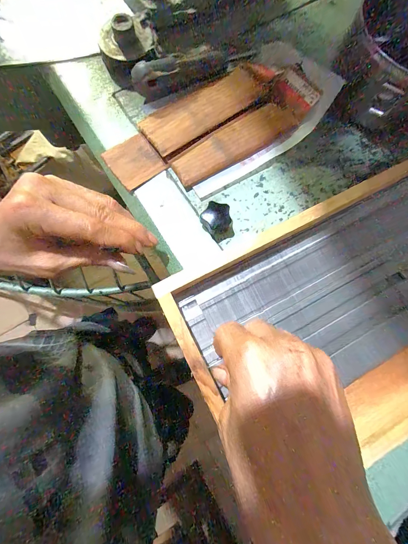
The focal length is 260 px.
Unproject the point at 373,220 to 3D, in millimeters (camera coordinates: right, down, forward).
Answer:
(177, -55, 270)

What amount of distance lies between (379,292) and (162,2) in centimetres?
40.0

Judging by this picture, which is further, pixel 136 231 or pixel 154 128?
pixel 154 128

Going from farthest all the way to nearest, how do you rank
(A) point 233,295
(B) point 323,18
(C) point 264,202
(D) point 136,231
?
(B) point 323,18 → (C) point 264,202 → (A) point 233,295 → (D) point 136,231

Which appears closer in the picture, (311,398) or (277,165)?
(311,398)

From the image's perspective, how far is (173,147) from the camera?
0.274m

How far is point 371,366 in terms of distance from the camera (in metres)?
0.241

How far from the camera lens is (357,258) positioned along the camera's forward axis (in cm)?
26.1

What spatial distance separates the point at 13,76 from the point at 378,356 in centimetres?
50.3

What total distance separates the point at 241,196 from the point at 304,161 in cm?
8.3

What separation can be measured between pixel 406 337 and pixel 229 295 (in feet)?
0.552

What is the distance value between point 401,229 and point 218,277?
0.198 m

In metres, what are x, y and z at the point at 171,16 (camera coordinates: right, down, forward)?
(-0.039, -0.305, 0.295)

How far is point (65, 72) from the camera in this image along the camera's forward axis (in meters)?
0.305

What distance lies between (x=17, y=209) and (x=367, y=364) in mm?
308

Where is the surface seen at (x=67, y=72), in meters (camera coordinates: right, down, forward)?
(-0.165, -0.241, 0.305)

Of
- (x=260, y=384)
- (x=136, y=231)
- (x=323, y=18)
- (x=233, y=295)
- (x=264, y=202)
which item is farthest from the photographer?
(x=323, y=18)

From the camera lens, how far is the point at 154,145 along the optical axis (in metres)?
0.275

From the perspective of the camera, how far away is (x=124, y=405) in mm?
377

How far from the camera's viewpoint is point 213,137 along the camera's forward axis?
27.9 centimetres

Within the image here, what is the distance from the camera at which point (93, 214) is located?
0.203m

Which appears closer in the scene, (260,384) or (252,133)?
(260,384)

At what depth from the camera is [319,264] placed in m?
0.260
